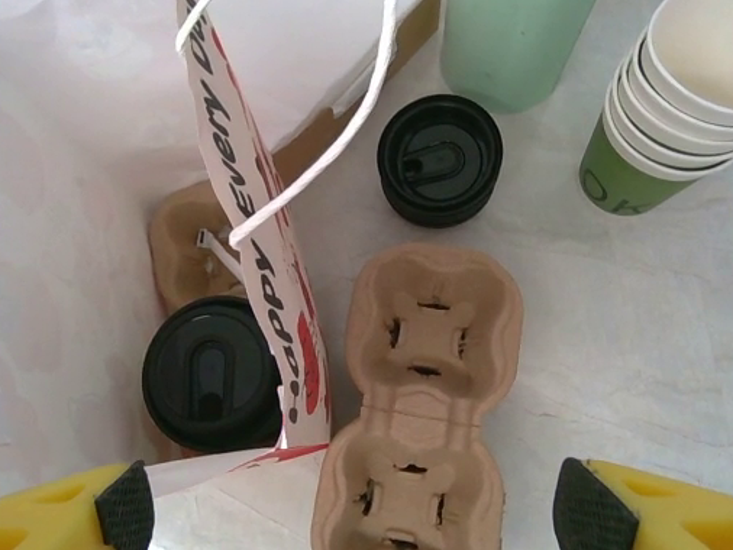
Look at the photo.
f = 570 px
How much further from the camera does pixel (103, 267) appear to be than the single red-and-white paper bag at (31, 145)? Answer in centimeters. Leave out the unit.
5.7
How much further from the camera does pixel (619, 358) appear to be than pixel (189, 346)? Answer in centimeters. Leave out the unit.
10.4
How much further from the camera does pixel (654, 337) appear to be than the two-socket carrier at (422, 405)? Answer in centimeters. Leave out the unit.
9.0
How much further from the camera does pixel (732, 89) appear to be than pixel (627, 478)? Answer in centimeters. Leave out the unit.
22.9
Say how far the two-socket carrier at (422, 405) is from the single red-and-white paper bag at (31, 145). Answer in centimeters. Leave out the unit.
25.6
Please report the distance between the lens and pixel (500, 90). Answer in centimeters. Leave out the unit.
46.1
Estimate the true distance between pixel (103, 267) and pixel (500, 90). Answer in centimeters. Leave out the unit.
32.7
